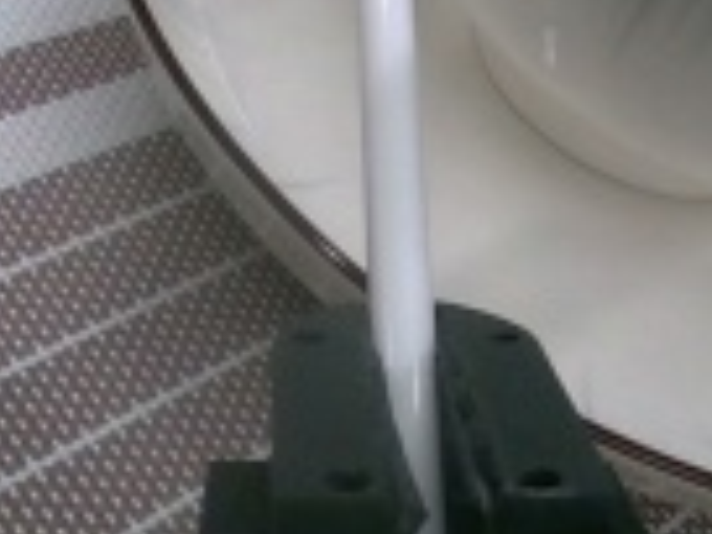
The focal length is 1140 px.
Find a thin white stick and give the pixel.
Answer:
(379, 18)

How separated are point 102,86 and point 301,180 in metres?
0.035

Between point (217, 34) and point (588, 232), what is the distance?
0.209 ft

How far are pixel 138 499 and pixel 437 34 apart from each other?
0.333 feet

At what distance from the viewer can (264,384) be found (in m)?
0.148

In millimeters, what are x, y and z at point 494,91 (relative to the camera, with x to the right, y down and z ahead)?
(22, -29, 191)

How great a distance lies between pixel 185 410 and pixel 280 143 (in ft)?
0.143

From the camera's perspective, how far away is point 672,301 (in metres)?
0.173

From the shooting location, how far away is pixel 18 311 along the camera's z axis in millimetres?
142

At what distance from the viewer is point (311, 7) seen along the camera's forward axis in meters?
0.189

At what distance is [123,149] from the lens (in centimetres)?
16.4

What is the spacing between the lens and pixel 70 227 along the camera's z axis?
0.152m

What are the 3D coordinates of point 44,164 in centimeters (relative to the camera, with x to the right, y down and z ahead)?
(-4.4, -1.4, 15.8)

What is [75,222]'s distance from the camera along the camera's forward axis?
6.03 inches

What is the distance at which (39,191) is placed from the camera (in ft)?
0.507
